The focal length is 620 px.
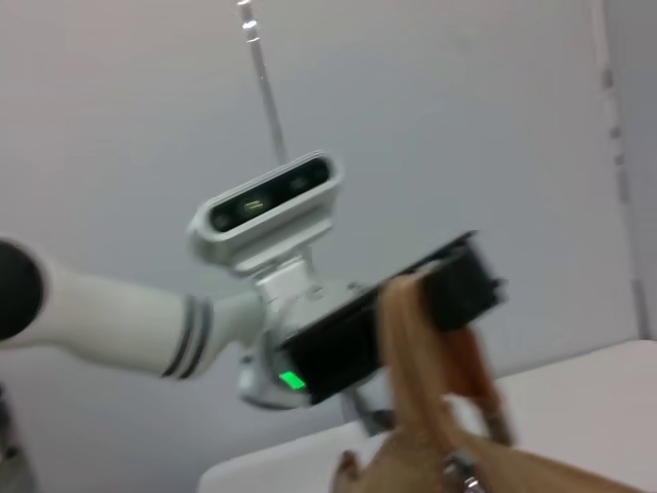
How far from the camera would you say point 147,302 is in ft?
1.31

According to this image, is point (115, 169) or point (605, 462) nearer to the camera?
point (605, 462)

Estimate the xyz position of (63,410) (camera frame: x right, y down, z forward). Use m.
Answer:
(-0.340, 0.203, 0.784)

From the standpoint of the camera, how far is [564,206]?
2.622 feet

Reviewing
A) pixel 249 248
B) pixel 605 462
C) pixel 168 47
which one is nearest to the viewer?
pixel 249 248

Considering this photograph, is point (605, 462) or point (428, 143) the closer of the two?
point (605, 462)

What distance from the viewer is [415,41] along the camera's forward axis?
0.74m

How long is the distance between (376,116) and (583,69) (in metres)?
0.26

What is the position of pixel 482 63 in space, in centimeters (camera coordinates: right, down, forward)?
(17.8, -22.4, 75.7)

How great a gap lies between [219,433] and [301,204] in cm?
57.7

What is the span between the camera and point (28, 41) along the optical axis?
2.300ft

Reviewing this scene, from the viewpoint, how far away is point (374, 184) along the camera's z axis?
30.33 inches

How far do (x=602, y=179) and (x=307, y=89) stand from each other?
388 millimetres

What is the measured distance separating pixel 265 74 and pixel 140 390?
42.2cm

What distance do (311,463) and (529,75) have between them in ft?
1.73

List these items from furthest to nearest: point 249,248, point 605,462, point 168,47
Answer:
point 168,47
point 605,462
point 249,248

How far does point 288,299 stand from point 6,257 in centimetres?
16.3

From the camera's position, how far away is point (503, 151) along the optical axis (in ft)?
2.56

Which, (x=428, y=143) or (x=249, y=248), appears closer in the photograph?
(x=249, y=248)

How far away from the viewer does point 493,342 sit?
0.82m

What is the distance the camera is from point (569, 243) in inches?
31.85

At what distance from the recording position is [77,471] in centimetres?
79.9

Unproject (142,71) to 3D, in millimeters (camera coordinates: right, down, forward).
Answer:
(-222, -203, 718)
